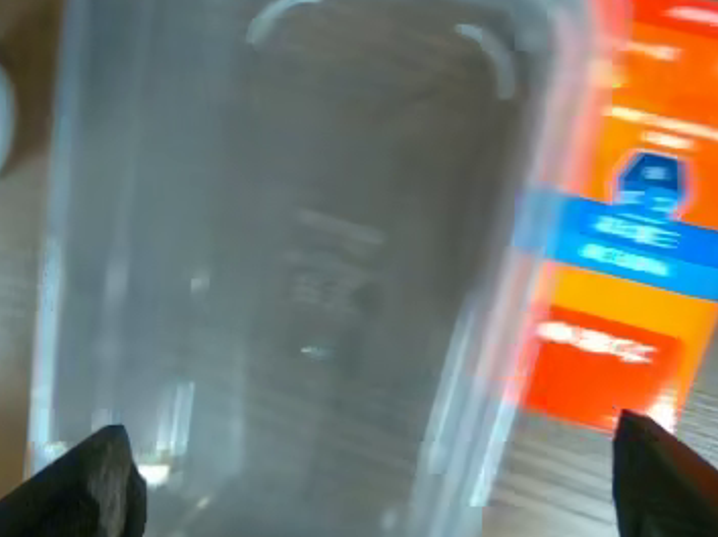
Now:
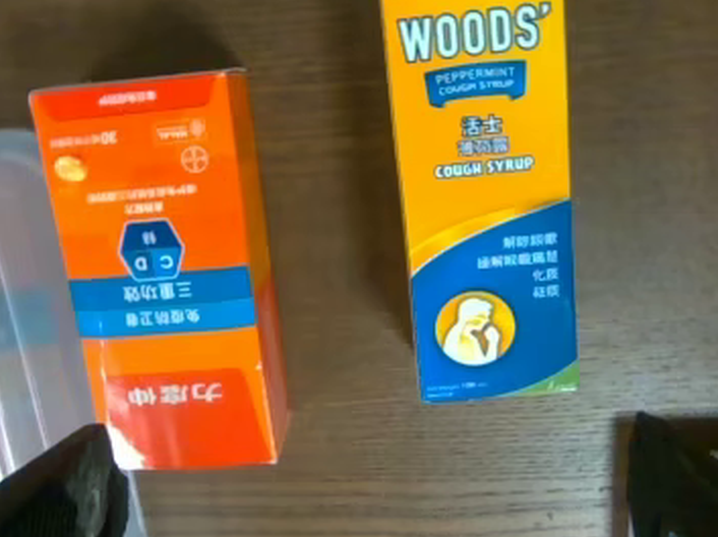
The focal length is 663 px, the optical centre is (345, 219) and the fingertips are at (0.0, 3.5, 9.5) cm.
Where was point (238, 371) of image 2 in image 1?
[680, 342]
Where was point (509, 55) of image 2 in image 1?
out of view
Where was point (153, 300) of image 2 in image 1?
[623, 238]
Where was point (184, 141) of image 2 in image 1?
out of view
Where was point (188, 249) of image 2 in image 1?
[692, 199]
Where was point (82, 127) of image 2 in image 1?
[645, 32]
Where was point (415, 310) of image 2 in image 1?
out of view
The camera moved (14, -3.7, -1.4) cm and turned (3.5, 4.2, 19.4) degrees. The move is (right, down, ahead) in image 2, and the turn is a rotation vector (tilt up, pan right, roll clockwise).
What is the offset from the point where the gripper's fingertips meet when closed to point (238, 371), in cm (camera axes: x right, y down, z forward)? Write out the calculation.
Same point in image 1: (680, 342)
Lens distortion: small
With the camera's turn undone = (680, 342) rotated by (-3.5, -4.2, -19.4) degrees = (652, 271)
Shift in x = 652 - 238 = 414 px
Pixels from centre = 652 - 345 = 307 px
Depth = (focal length · move right - pixels from centre · move ahead) / shift = (663 · 14 - 307 · (-1.4)) / 414 = (9282 - (-429.8)) / 414 = 9711.8 / 414 = 23.5 cm
Right of the camera = (x - centre x) · depth / focal length = (238 - 345) · 23.5 / 663 = -3.8 cm
Down from the camera = (y - centre y) · depth / focal length = (371 - 219) · 23.5 / 663 = 5.4 cm
From the fingertips = (right, down, depth) - fingertips = (-3.8, 5.4, 23.5) - (0.0, 3.5, 9.5) = (-3.8, 1.9, 14.0) cm
Between the fingers? no
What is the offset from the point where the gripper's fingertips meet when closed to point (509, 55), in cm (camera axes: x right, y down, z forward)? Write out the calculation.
Same point in image 1: out of view, so can't triangulate
Depth by eye ≈ 20.3 cm
Right of the camera = (x - centre x) · depth / focal length = (509 - 345) · 20.3 / 663 = 5.0 cm
Down from the camera = (y - centre y) · depth / focal length = (55 - 219) · 20.3 / 663 = -5.0 cm
From the fingertips = (right, down, depth) - fingertips = (5.0, -5.0, 20.3) - (0.0, 3.5, 9.5) = (5.0, -8.5, 10.8) cm
Between the fingers? no
